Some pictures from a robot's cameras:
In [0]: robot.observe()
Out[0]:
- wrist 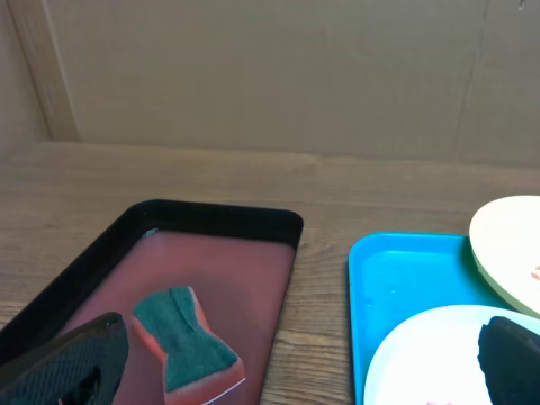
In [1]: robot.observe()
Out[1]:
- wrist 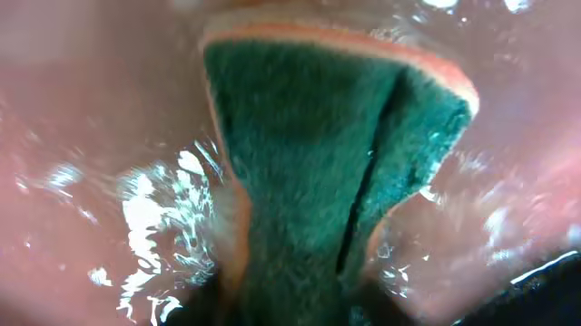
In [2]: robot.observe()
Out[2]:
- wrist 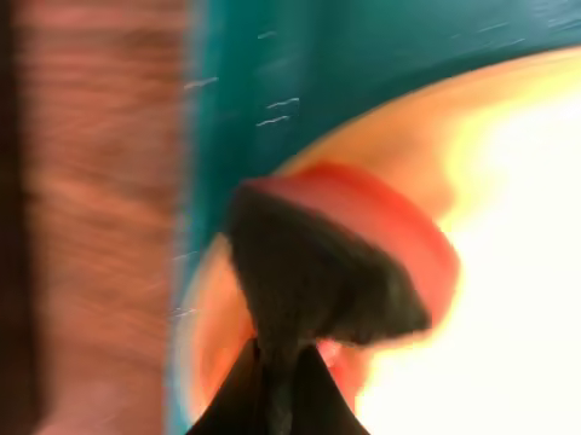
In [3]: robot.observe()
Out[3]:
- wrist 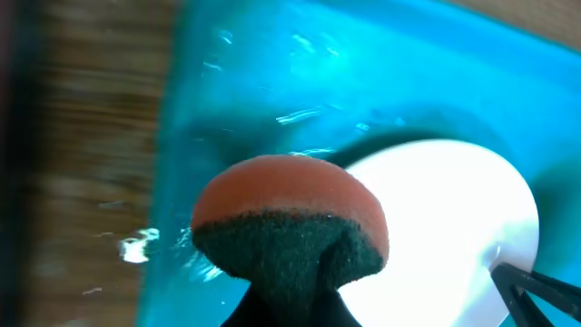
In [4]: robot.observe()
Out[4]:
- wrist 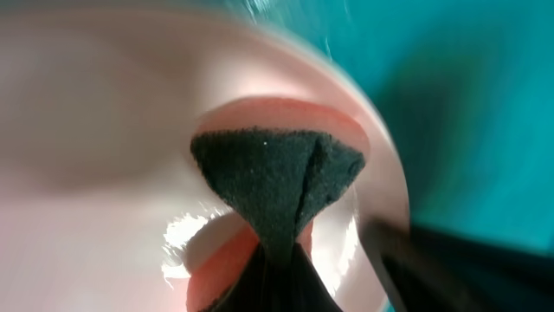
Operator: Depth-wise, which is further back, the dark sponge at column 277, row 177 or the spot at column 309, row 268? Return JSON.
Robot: {"answer": "dark sponge at column 277, row 177"}
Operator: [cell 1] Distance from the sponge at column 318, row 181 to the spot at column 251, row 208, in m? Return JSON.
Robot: {"answer_m": 0.018}
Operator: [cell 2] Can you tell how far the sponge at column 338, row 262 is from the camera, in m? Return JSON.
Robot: {"answer_m": 0.089}
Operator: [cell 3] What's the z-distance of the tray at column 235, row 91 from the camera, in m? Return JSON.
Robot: {"answer_m": 0.146}
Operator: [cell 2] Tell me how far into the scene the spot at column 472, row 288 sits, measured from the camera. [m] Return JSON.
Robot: {"answer_m": 0.101}
